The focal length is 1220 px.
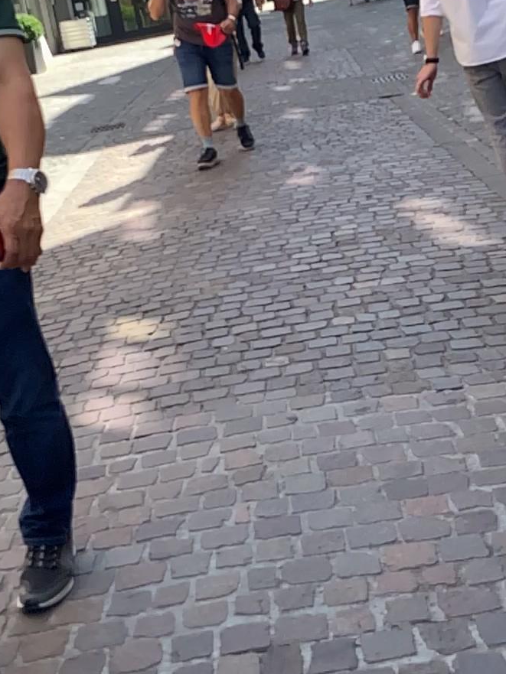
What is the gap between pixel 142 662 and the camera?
245cm

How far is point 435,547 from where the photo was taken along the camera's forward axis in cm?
269

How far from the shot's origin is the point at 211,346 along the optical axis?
4.33 metres

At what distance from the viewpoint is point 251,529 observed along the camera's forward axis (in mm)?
2912

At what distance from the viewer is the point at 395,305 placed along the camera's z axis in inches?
175

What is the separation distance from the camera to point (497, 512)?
280 cm
